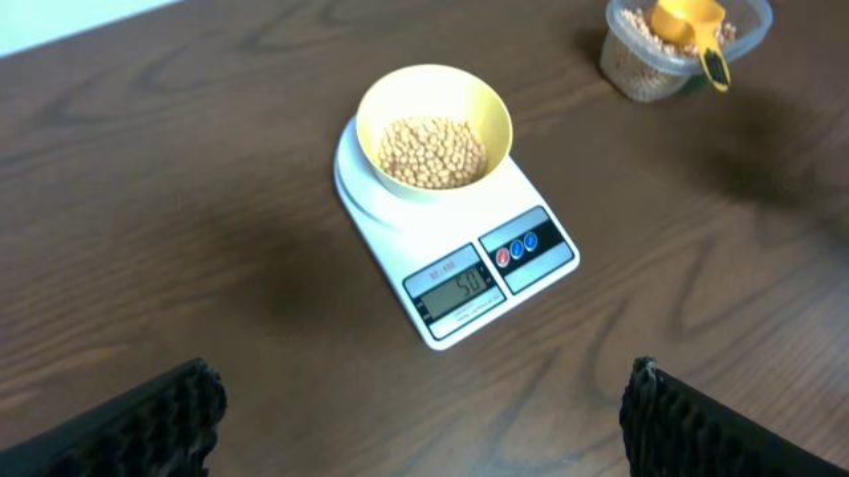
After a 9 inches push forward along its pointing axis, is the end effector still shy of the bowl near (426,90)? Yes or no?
yes
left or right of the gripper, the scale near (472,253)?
right
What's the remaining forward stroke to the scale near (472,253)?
24.1 centimetres
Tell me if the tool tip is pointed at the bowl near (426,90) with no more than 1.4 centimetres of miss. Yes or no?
no
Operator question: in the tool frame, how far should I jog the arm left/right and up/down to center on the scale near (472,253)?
right by 3.7 centimetres; down by 9.4 centimetres
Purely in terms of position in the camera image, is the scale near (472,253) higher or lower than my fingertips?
higher
